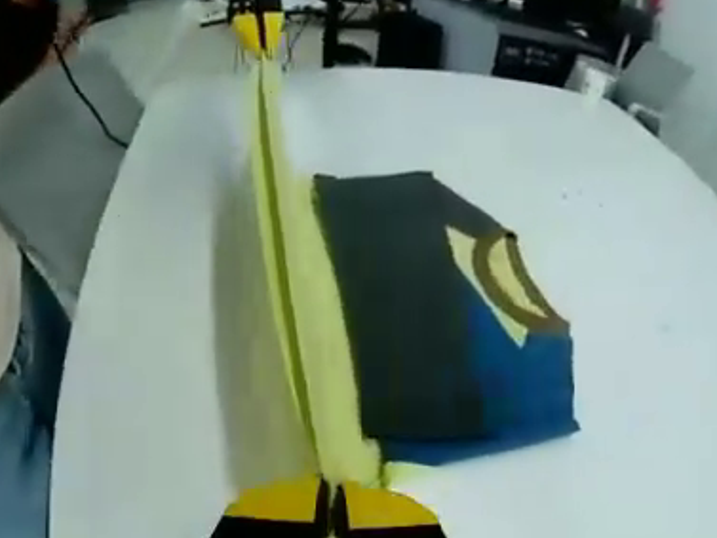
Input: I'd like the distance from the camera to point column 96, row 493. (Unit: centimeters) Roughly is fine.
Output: 20 centimeters
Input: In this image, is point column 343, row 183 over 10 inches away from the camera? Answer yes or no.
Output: yes
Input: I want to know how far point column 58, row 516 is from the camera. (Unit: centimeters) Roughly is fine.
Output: 18 centimeters
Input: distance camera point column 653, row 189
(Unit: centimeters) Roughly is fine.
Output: 60 centimeters
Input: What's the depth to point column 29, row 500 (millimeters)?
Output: 188 millimeters
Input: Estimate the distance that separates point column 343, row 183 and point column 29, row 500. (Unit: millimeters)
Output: 442 millimeters
